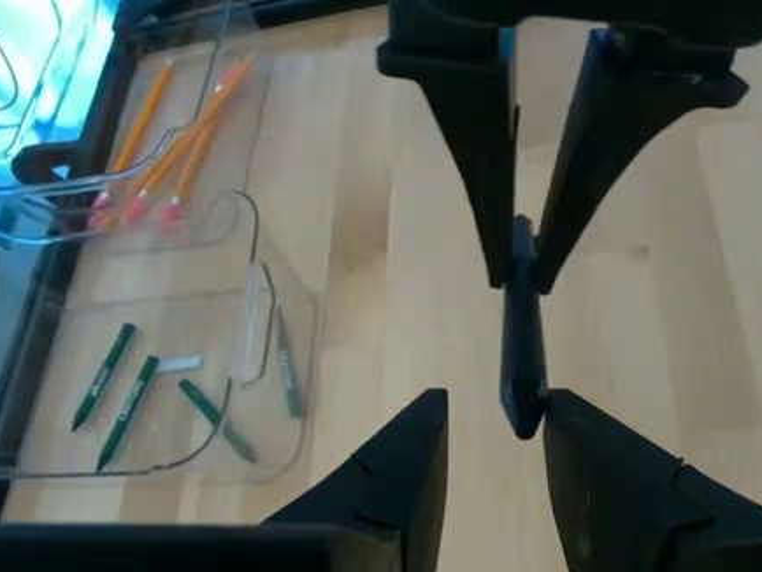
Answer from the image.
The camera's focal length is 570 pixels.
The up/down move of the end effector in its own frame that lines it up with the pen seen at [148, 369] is 13 cm down.
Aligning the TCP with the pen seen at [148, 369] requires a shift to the left.
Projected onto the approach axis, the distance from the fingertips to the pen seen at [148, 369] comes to 30 cm.
